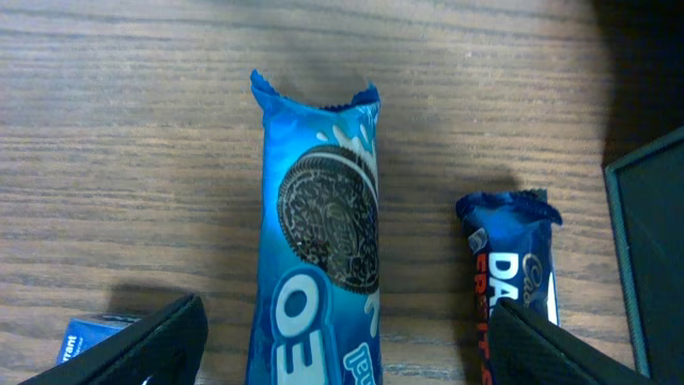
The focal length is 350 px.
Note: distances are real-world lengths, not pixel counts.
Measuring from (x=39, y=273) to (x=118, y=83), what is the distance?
92 mm

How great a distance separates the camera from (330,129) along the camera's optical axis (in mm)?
116

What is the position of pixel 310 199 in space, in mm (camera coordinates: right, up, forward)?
(-11, -2, 109)

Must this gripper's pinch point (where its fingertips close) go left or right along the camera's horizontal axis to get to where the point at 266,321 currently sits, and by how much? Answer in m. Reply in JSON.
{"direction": "left", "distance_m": 0.022}

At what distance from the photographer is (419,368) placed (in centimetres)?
13.3

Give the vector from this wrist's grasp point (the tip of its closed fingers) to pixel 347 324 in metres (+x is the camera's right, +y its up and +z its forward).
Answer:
(0.002, -0.004, 0.004)

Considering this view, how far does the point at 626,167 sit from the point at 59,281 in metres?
0.24

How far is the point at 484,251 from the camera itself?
126mm

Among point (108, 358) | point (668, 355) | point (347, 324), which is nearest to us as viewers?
point (108, 358)

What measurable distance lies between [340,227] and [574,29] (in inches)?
6.66

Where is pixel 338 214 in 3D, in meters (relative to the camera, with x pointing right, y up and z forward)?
(-0.002, -0.007, 0.108)

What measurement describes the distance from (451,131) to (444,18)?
2.54 inches

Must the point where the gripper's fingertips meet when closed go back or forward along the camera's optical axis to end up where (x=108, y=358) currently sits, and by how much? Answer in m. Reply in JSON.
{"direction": "back", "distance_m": 0.035}

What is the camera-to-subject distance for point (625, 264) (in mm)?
142

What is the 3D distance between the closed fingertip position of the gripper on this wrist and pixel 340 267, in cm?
1.4

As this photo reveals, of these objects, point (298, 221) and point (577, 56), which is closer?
point (298, 221)

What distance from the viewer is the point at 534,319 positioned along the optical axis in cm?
7.8

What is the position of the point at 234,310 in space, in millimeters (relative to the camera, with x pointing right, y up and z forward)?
(-45, -47, 139)

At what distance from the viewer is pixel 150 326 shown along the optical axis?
73mm

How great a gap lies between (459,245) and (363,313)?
6.3cm

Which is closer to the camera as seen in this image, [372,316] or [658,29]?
[372,316]

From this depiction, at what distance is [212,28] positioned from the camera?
0.18m

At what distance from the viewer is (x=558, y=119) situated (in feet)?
0.54

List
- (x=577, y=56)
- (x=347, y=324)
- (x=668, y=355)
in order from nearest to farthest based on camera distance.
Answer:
(x=347, y=324), (x=668, y=355), (x=577, y=56)

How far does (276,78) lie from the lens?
0.557 ft

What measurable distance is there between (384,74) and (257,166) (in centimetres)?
7.6

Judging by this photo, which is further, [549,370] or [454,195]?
[454,195]
